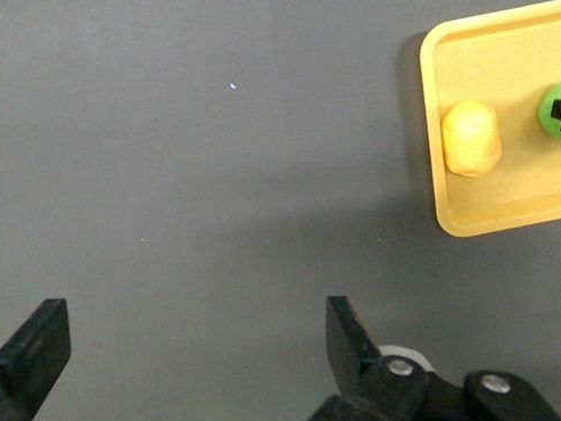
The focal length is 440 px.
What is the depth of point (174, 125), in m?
0.539
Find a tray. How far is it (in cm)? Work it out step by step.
Location: (500, 58)
Edges: (501, 11), (523, 224)
Size in the image = √((523 - 501)² + (224 - 11)²) = 214 px
Real size ≈ 26.2 cm
Distance = focal length · real size / size in the image = 440 · 26.2 / 214 = 53.9 cm
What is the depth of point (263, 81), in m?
0.532
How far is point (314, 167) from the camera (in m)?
0.553
